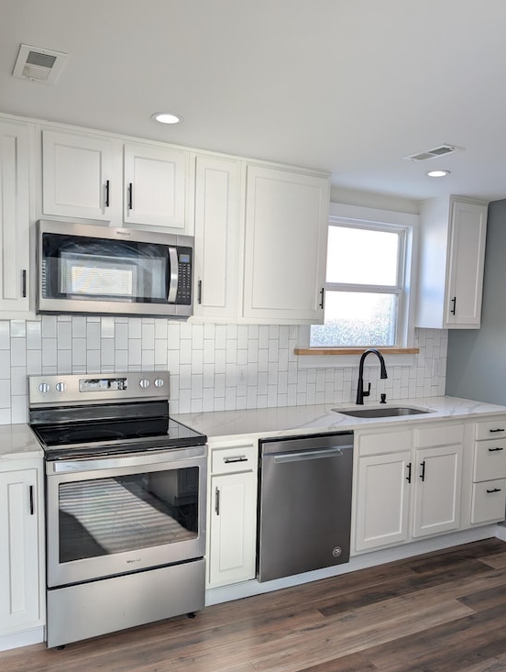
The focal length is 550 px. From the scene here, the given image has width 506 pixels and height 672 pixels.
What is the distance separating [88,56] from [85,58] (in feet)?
0.07

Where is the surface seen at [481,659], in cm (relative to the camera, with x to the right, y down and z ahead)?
(102, 145, 240)

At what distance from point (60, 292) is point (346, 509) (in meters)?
1.92

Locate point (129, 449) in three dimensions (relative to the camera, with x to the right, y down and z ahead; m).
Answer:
(-0.55, 0.50, 2.41)

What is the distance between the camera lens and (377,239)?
401 centimetres

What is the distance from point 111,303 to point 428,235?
246 centimetres

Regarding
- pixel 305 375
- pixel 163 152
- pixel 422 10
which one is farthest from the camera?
pixel 305 375

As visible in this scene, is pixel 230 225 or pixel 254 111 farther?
pixel 230 225

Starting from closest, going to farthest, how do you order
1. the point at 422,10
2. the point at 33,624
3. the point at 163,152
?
the point at 422,10
the point at 33,624
the point at 163,152

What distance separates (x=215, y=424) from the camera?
293 centimetres

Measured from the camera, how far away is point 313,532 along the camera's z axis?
9.70ft

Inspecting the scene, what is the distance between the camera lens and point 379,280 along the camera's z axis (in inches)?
159

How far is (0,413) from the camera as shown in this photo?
8.91 feet

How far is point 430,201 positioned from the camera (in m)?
3.97

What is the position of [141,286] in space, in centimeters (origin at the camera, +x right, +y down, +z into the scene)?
(-55, -24, 272)

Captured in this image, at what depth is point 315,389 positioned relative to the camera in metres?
3.70

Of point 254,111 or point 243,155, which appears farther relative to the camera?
point 243,155

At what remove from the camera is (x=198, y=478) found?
2610 millimetres

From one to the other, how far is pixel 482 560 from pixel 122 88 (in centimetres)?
338

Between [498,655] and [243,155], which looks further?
[243,155]

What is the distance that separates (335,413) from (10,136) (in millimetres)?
2319

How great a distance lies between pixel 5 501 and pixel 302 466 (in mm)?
1440

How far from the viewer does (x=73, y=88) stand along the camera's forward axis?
7.06 feet
